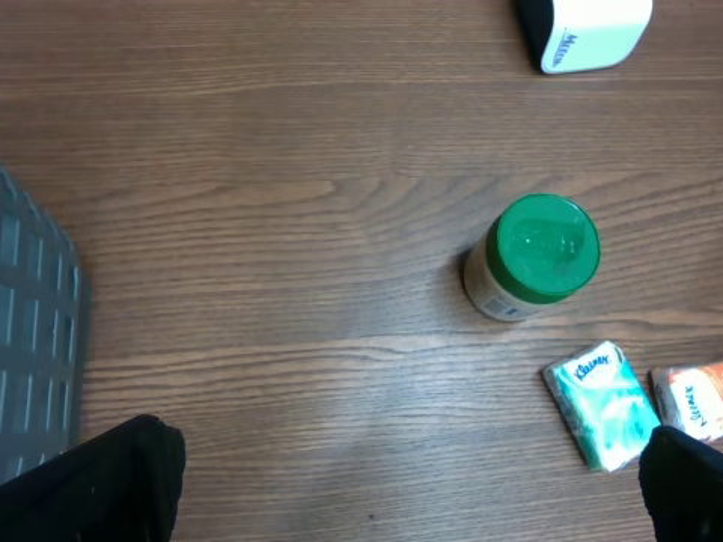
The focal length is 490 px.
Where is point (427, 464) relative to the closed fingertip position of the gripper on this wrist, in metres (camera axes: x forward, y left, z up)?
(0.229, -0.036, -0.096)

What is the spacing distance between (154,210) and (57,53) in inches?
6.17

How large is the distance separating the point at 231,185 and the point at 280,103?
0.081 meters

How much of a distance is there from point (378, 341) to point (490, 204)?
14.0 cm

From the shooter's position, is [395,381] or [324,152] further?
[324,152]

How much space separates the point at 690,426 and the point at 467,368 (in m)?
0.156

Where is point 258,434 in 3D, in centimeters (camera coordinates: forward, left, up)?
(32.7, 6.6, -10.7)

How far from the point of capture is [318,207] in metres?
0.374

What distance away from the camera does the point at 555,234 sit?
28.4cm

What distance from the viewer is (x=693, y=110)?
415 millimetres

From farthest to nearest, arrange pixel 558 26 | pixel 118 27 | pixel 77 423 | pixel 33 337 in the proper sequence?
1. pixel 118 27
2. pixel 558 26
3. pixel 77 423
4. pixel 33 337

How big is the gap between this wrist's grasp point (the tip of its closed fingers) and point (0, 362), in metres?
0.219

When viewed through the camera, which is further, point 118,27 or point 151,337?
point 118,27

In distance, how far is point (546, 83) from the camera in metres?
0.415

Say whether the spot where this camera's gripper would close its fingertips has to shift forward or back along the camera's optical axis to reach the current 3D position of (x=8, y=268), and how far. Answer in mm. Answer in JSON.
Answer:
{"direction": "forward", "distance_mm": 149}

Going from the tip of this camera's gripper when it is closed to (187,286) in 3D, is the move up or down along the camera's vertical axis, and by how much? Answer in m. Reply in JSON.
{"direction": "up", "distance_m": 0.023}

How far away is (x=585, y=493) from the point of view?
0.321 meters

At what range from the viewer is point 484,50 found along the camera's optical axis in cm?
42.2

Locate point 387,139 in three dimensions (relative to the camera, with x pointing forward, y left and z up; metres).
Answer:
(0.393, -0.022, 0.106)

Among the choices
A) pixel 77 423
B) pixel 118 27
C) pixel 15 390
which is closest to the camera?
pixel 15 390

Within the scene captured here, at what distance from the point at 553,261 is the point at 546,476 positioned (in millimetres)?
154

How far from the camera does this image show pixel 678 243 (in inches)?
14.83

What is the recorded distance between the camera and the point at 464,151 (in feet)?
1.289

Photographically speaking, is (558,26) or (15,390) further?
(558,26)

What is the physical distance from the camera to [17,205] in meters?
0.256

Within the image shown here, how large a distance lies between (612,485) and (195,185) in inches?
14.52

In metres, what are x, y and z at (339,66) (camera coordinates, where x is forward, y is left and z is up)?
(0.411, 0.017, 0.170)
